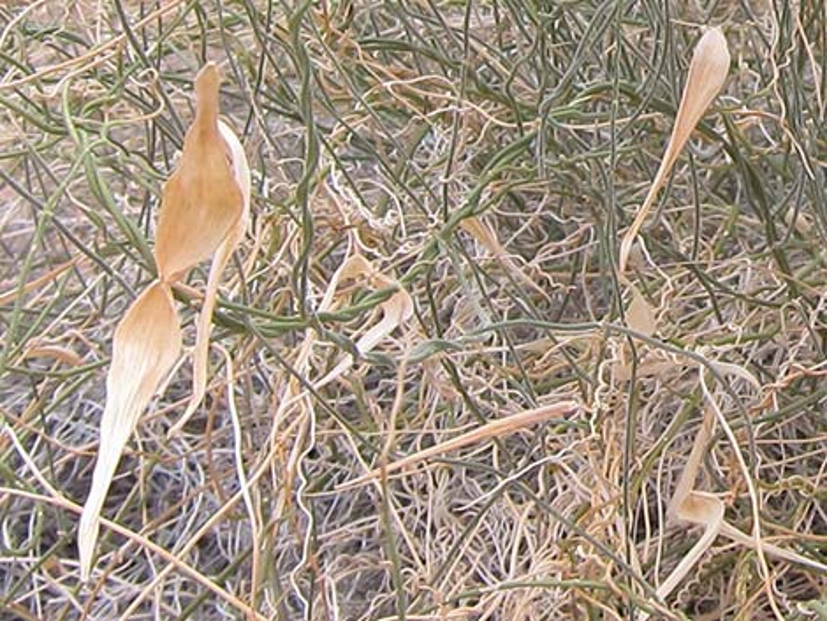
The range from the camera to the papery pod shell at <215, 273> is 0.36 m.
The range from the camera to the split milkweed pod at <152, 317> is 0.36 m.
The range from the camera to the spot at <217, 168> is 0.35 m.
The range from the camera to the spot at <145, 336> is 0.36 m.
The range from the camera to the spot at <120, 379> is 0.36 m.
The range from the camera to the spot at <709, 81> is 0.39 m.
